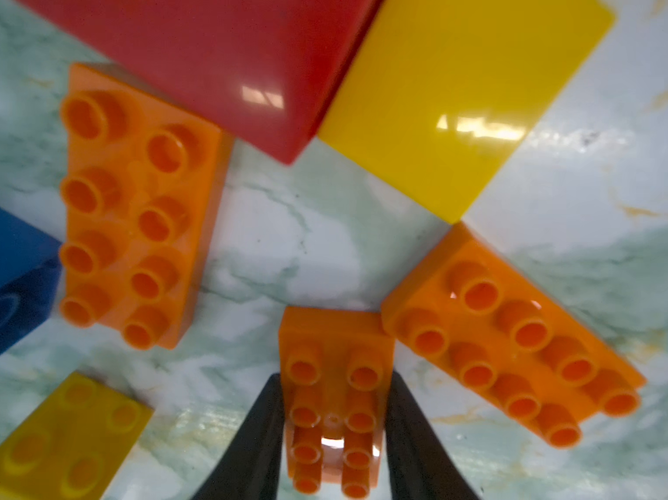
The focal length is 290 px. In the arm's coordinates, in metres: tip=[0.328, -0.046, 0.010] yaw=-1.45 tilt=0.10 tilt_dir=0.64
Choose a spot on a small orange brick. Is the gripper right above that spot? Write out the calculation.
Small orange brick: at (333, 407)
Going straight down, the gripper lands at: (328, 388)
Offset right in the picture ≈ 0.001 m
Offset up in the picture ≈ 0.004 m
Picture right, in the arm's axes = (cos(yaw), sin(yaw)) = (cos(-1.45), sin(-1.45)) = (0.121, -0.993)
Picture up, in the arm's axes = (-sin(yaw), cos(yaw)) = (0.993, 0.121)
Move = offset right * picture right + offset up * picture up = 0.001 * (0.121, -0.993) + 0.004 * (0.993, 0.121) = (0.004, -0.001) m
New position = tip + move = (0.328, -0.046) + (0.004, -0.001) = (0.332, -0.047) m
Length of the move = sqrt(0.004^2 + (-0.001)^2) = 0.004 m
Lined up (within 0.02 m)? 0.004 < 0.02, so yes
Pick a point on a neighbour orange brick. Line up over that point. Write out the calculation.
Neighbour orange brick: at (508, 339)
Going straight down, the gripper lands at: (328, 388)
Offset right in the picture ≈ 0.044 m
Offset up in the picture ≈ 0.030 m
Picture right, in the arm's axes = (cos(yaw), sin(yaw)) = (cos(-1.45), sin(-1.45)) = (0.121, -0.993)
Picture up, in the arm's axes = (-sin(yaw), cos(yaw)) = (0.993, 0.121)
Move = offset right * picture right + offset up * picture up = 0.044 * (0.121, -0.993) + 0.030 * (0.993, 0.121) = (0.035, -0.040) m
New position = tip + move = (0.328, -0.046) + (0.035, -0.040) = (0.363, -0.086) m
Length of the move = sqrt(0.035^2 + (-0.040)^2) = 0.053 m
Lined up already (within 0.02 m)? 0.053 >= 0.02, so no
